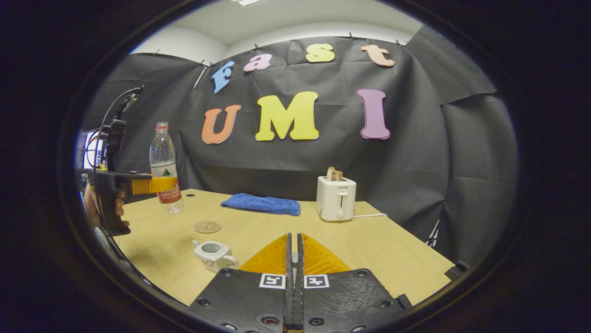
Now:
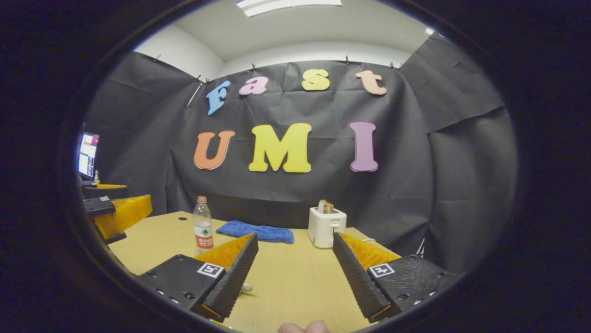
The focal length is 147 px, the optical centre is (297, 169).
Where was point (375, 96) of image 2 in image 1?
[383, 67]
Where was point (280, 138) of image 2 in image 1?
[285, 107]
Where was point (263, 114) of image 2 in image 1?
[268, 87]
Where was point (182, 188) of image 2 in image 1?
[191, 165]
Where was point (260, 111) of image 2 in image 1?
[265, 84]
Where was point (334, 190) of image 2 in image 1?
[344, 158]
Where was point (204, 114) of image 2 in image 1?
[210, 94]
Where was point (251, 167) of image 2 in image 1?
[258, 137]
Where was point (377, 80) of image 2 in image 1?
[384, 53]
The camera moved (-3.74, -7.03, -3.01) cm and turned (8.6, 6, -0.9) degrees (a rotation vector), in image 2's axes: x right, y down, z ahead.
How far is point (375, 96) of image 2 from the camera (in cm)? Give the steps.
In image 1: (383, 67)
Lens distortion: too large to triangulate
Depth ≈ 73.2 cm
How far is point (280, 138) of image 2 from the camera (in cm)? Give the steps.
In image 1: (285, 107)
Lens distortion: too large to triangulate
Depth ≈ 81.8 cm
